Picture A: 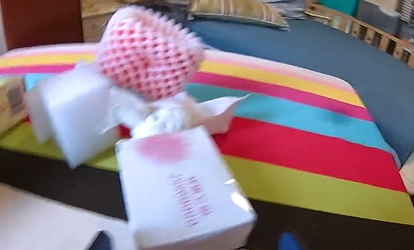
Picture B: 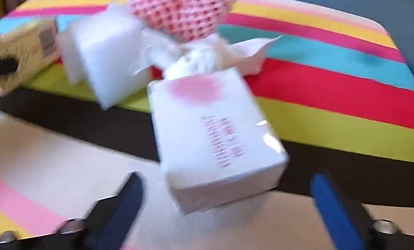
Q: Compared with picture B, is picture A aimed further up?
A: Yes
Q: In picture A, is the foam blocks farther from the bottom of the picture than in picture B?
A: No
